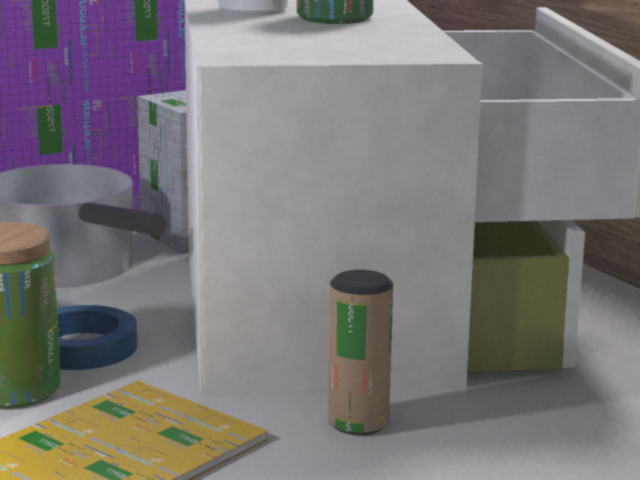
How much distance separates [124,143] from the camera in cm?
211.8

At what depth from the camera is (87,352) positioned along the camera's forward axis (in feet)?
4.304

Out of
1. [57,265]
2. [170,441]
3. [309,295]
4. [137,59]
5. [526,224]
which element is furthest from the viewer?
[137,59]

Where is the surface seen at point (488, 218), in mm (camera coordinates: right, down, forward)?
(151, -19, 1255)

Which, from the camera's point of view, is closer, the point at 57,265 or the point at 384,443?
the point at 384,443

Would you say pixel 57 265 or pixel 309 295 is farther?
pixel 57 265

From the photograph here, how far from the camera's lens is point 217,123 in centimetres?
118.3

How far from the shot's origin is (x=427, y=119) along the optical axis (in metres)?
1.204

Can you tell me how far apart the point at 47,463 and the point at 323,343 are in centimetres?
27.6

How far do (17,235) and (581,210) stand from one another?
0.503 metres

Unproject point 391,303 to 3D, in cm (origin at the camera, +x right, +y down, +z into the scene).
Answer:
(6.0, 5.3, 116.8)

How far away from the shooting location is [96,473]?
1101mm

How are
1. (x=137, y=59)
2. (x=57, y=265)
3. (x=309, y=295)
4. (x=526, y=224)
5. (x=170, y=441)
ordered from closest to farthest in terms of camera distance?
1. (x=170, y=441)
2. (x=309, y=295)
3. (x=526, y=224)
4. (x=57, y=265)
5. (x=137, y=59)

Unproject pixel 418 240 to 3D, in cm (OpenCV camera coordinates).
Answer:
(8.7, 0.0, 123.7)

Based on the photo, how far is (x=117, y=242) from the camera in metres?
1.552

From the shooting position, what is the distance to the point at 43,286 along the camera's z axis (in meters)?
1.214

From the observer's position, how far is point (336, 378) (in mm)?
1180

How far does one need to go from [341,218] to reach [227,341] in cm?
15.1

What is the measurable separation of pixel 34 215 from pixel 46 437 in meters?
0.395

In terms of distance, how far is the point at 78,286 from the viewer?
60.30 inches

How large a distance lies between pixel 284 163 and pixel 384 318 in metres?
0.160

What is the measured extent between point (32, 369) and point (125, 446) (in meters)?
0.133

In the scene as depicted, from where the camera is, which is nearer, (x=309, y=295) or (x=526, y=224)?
(x=309, y=295)
